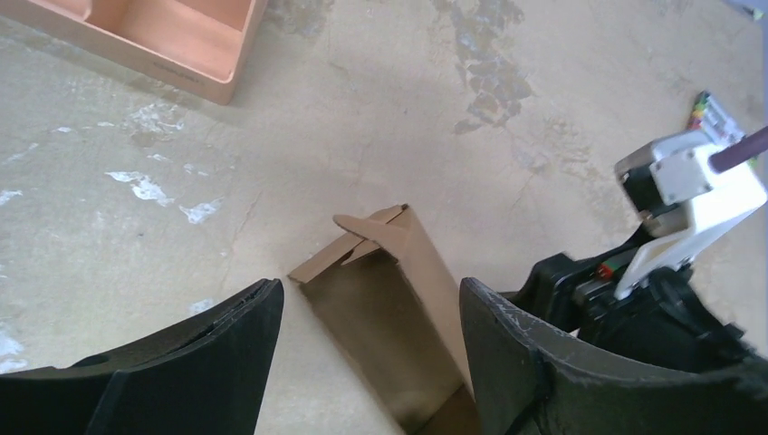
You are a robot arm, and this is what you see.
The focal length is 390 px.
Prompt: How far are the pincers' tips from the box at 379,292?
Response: I estimate 18.4 cm.

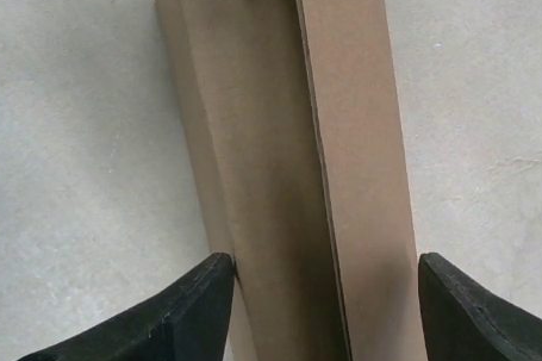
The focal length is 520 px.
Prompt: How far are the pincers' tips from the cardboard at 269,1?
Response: I estimate 7.2 cm.

